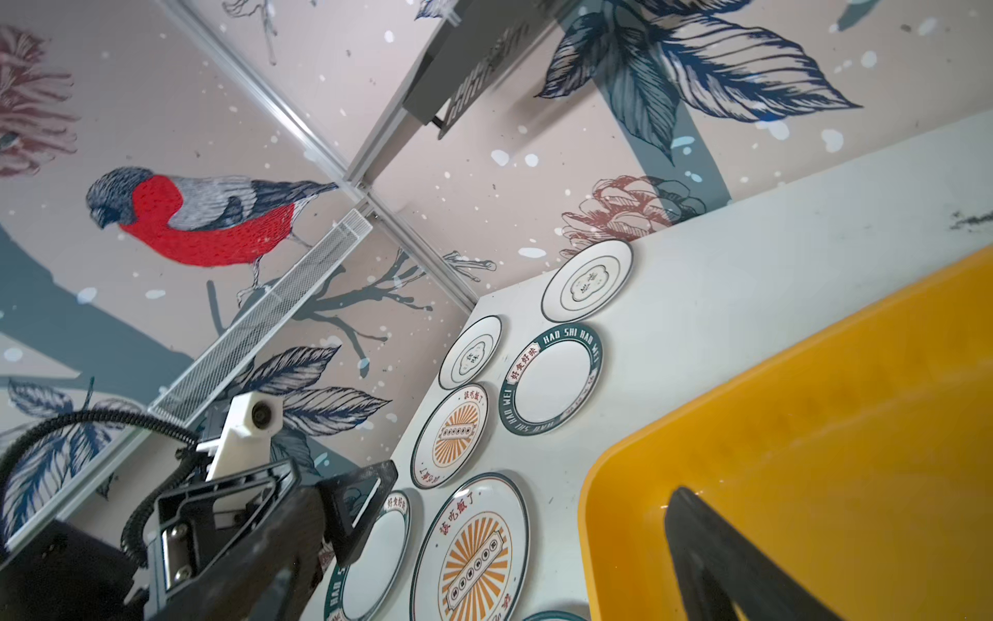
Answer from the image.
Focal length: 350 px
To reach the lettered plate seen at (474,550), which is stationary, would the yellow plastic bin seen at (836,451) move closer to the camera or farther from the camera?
farther
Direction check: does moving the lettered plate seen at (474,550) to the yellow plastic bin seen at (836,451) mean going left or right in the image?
right
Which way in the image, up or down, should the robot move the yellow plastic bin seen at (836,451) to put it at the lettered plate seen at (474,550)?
down
